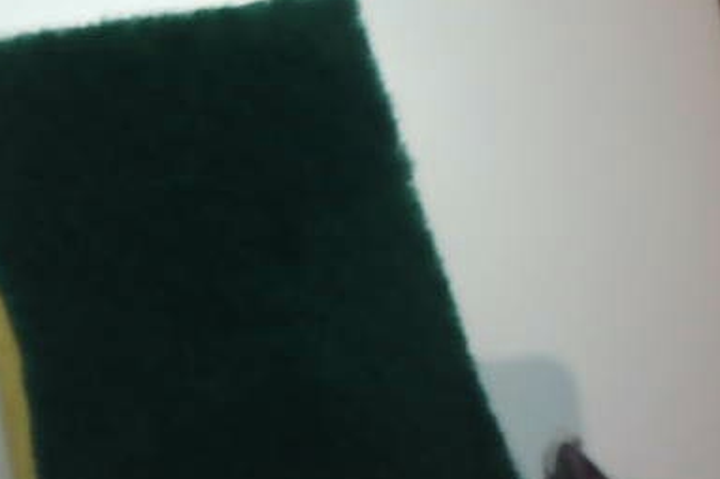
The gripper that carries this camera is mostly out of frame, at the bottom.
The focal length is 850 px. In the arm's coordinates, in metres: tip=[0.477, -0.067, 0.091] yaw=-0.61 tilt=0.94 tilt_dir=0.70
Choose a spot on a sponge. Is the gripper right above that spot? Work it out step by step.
Sponge: pixel (240, 393)
Spot straight below the gripper: (174, 475)
Error right in the picture ≈ 0.008 m
Error up in the picture ≈ 0.011 m
Picture right, in the arm's axes = (cos(yaw), sin(yaw)) = (cos(-0.61), sin(-0.61)) = (0.820, -0.573)
Picture up, in the arm's axes = (-sin(yaw), cos(yaw)) = (0.573, 0.820)
Move = error right * picture right + error up * picture up = 0.008 * (0.820, -0.573) + 0.011 * (0.573, 0.820) = (0.013, 0.004) m
New position = tip + move = (0.477, -0.067) + (0.013, 0.004) = (0.490, -0.063) m
Length of the move = sqrt(0.013^2 + 0.004^2) = 0.014 m
Lined up (within 0.02 m)? 0.014 < 0.02, so yes
